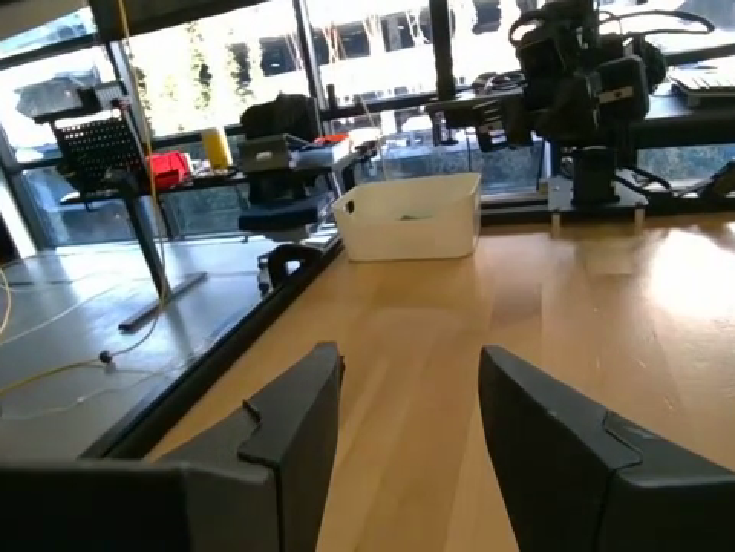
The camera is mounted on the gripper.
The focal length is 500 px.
The distance from the camera to the surface at 291,235 is 2.94 meters.
From the camera's viewpoint, the closer of the surface at 72,218 and the surface at 412,123 is the surface at 412,123.
As the crow flies, the surface at 412,123 to the surface at 135,335 is 2.19 meters.
The surface at 135,335 is at a depth of 2.82 meters.
The vector from the surface at 291,235 to the surface at 72,218 has a length of 3.12 meters.
